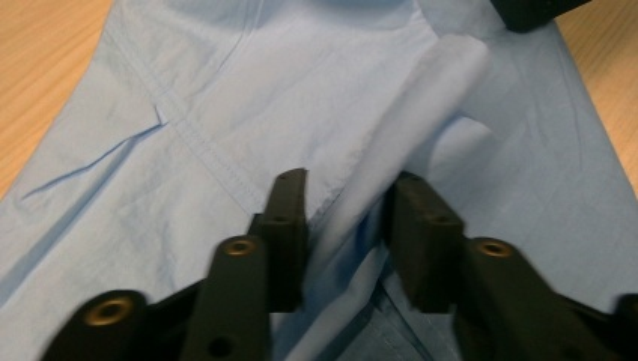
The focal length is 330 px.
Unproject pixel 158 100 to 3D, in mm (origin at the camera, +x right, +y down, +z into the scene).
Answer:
(-77, -39, 157)

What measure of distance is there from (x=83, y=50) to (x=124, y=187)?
12.6cm

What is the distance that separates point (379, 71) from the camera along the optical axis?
14.1 cm

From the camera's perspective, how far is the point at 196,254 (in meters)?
0.106

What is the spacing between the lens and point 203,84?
157 mm

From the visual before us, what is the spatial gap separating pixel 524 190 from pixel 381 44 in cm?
8.7

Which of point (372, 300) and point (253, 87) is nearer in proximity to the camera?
point (372, 300)

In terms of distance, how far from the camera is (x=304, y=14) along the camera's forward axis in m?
0.170

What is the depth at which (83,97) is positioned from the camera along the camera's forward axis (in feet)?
0.556

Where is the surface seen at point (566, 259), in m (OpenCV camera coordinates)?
(0.083, 0.027, 0.107)

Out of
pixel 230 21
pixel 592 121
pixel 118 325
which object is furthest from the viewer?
pixel 230 21

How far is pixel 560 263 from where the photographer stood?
107mm

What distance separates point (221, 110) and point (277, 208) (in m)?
0.081

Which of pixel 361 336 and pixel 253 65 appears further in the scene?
pixel 253 65

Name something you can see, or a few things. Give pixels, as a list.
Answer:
- shirt (420, 113)

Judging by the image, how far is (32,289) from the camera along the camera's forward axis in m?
0.126

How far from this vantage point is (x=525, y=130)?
0.131 m

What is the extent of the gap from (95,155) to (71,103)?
0.055 metres
